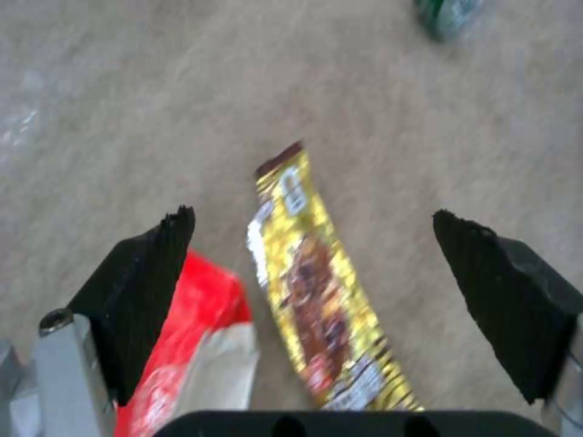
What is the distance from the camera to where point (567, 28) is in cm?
43.6

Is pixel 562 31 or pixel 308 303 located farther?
pixel 562 31

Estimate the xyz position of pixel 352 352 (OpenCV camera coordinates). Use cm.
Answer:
(5.0, 8.2, 24.5)

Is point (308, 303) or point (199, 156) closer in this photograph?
point (308, 303)

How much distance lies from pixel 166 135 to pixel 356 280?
0.747ft

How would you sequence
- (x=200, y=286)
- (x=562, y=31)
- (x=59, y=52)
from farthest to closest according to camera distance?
(x=562, y=31) → (x=59, y=52) → (x=200, y=286)

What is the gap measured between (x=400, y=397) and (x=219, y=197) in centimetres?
20.9

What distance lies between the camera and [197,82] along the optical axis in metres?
0.343

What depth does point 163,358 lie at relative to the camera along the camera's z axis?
210 mm

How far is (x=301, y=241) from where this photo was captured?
10.78 inches

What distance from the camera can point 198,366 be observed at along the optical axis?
7.67 inches

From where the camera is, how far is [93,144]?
0.304 metres

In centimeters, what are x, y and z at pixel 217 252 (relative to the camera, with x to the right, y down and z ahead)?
(-7.0, 2.2, 27.8)

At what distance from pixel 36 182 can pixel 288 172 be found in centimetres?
24.6

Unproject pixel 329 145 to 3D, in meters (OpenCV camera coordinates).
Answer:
(0.042, -0.063, 0.330)

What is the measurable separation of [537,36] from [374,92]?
0.905ft

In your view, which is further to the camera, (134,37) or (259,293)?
(134,37)

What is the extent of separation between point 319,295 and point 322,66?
22.2 cm

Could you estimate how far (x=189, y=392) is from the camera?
0.633 ft

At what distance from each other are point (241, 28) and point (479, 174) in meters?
0.318

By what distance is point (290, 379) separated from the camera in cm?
24.8

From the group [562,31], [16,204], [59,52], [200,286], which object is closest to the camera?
[200,286]

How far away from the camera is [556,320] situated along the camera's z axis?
7.2 centimetres
